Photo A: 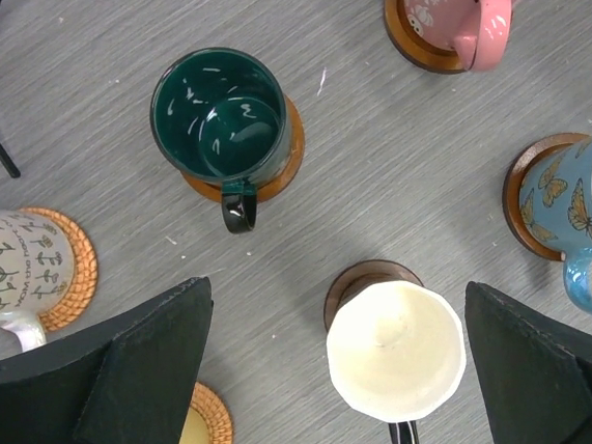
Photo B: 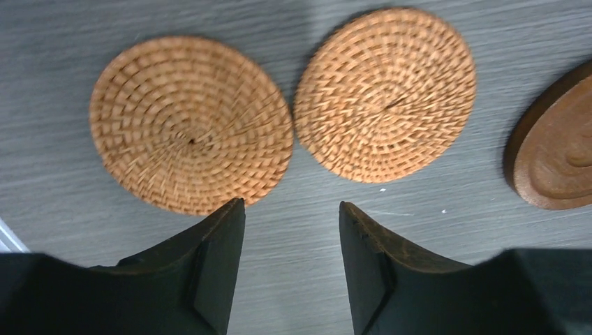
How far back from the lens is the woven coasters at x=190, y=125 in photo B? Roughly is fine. About 0.16 meters
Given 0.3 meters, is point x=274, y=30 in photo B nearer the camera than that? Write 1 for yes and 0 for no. 1
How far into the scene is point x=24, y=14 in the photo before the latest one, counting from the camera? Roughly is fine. About 0.42 meters
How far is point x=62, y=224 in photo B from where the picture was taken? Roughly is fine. About 0.20 meters
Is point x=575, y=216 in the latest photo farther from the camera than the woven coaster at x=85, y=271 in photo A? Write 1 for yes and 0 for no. 0
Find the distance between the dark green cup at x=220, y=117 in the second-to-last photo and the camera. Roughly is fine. About 0.38 meters
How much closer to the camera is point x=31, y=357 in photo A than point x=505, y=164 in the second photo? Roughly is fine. 0.11 meters
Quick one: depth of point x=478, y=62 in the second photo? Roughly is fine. About 0.16 meters
